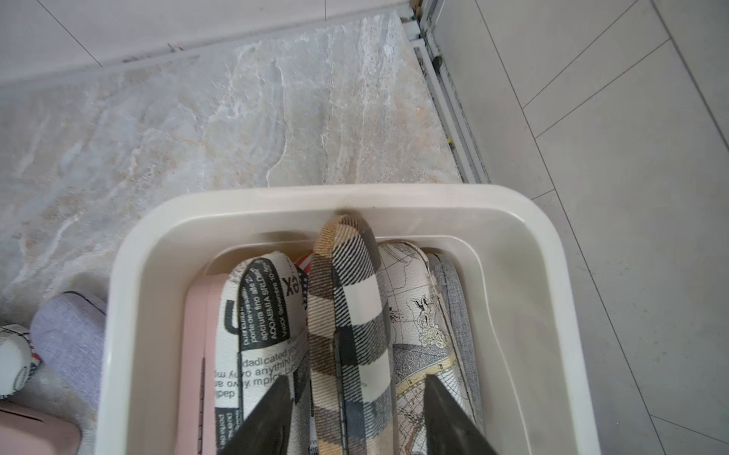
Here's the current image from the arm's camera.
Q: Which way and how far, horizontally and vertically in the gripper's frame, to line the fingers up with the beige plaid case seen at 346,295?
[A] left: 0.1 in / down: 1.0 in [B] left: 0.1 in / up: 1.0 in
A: B
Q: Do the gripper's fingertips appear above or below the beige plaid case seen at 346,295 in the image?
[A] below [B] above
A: A
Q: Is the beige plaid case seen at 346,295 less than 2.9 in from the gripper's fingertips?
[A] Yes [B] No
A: A
